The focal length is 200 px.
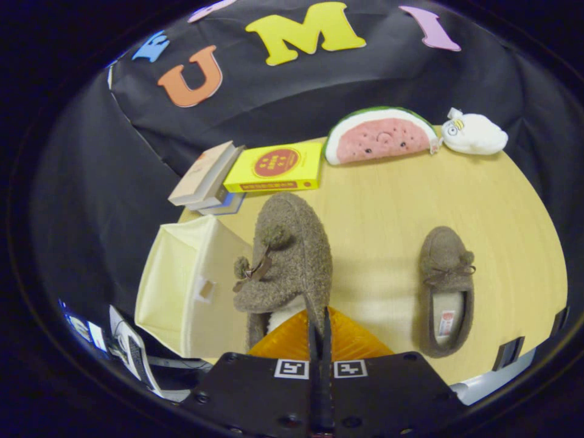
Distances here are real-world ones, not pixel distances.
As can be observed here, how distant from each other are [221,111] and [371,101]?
60.9 cm

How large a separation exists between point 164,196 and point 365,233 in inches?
41.66

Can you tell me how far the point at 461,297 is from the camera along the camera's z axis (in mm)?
173

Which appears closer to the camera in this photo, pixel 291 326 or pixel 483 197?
pixel 291 326

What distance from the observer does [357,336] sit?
8.7 centimetres

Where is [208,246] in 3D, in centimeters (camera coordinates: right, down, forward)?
(-13.0, 4.6, 28.3)

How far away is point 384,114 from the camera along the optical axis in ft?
1.212

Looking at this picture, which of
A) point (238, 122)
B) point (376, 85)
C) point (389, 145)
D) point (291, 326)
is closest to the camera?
point (291, 326)

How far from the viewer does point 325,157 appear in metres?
0.501

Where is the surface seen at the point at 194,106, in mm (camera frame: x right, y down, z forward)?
(-470, -565, 648)

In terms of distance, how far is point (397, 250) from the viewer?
31.1 cm

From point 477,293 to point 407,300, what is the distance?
0.134 meters

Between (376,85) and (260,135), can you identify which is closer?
(376,85)

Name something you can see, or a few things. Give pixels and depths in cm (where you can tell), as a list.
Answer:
- yellow book (275, 167): 51.1 cm
- pale yellow fabric storage box (187, 286)
- brown fuzzy slipper (290, 255)
- watermelon plush (381, 135): 39.4 cm
- white plush (474, 134): 27.6 cm
- wooden table (393, 201): 37.7 cm

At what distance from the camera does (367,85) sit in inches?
19.77

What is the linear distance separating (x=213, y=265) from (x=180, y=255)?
18.9 centimetres

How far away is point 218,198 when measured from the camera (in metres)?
0.533

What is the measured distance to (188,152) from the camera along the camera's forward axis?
0.864 meters
